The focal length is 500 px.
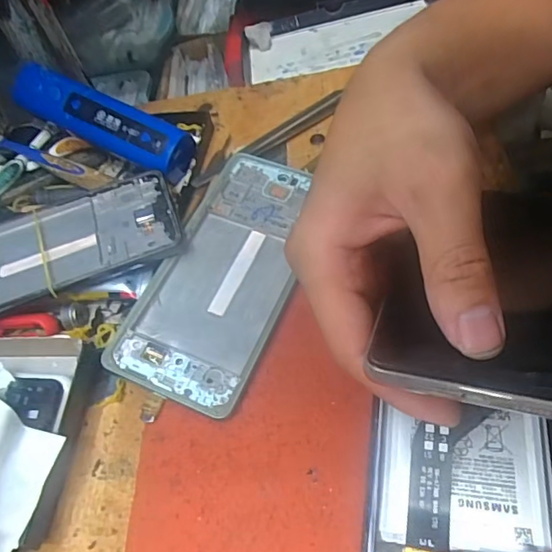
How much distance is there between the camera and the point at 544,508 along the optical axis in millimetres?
192

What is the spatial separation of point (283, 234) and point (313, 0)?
0.967 feet

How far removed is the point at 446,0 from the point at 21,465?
0.290 meters

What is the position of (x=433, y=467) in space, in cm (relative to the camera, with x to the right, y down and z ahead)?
(6.4, 7.8, 20.3)

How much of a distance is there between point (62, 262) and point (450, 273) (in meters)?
0.220

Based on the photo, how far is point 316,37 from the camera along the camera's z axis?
481mm

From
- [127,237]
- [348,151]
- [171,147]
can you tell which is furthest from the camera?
[171,147]

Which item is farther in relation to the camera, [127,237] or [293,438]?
[127,237]

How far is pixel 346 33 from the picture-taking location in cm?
47.2

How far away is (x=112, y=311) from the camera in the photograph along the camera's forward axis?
30.2 cm

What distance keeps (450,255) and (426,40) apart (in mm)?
106

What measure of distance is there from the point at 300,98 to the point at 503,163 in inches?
6.24

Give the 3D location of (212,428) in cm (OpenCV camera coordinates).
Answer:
(-3.2, 7.5, 24.6)

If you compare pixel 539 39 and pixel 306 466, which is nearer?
pixel 306 466

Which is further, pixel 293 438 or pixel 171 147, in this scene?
pixel 171 147

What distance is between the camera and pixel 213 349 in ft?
0.867

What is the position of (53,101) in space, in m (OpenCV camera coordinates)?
(-0.152, -0.119, 0.342)

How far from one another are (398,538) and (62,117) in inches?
12.74

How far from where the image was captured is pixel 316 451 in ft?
0.757

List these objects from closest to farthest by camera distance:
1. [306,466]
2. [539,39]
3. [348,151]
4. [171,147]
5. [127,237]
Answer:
[348,151] < [306,466] < [539,39] < [127,237] < [171,147]

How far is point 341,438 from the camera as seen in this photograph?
232 mm

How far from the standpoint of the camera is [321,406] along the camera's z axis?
0.796ft

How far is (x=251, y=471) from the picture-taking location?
9.07 inches
